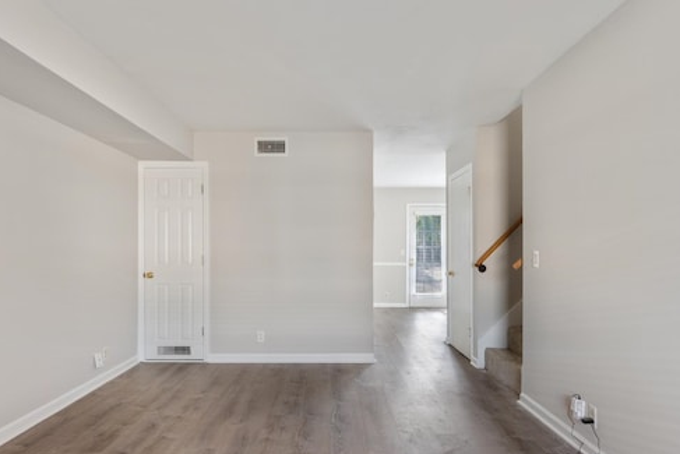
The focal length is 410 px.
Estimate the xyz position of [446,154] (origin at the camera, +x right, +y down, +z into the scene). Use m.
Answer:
(1.41, -0.95, 5.41)

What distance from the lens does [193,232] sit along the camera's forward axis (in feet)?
14.7

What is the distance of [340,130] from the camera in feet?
14.6

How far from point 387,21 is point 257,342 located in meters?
3.38

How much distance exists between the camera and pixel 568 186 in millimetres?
2589

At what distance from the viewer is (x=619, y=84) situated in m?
2.15

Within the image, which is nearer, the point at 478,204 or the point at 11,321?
the point at 11,321

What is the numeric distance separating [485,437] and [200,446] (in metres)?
1.84

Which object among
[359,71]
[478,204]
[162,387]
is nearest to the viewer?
[359,71]

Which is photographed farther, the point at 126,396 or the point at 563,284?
the point at 126,396

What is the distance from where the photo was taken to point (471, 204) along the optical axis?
14.3 feet

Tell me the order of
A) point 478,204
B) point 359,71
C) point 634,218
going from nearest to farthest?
1. point 634,218
2. point 359,71
3. point 478,204

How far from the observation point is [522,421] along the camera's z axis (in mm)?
2803

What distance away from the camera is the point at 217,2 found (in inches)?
87.0

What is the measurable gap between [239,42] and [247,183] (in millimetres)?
2065

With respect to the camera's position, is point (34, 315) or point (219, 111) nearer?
point (34, 315)

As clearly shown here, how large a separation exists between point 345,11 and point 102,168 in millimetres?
2781

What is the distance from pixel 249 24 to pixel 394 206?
655 centimetres

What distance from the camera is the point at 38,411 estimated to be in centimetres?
288

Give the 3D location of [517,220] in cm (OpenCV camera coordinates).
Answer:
(185, -6, 419)

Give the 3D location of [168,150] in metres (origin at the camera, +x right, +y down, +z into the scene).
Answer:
(-1.66, -0.73, 4.06)

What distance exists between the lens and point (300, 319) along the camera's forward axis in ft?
14.5

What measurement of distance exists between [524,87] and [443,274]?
585cm
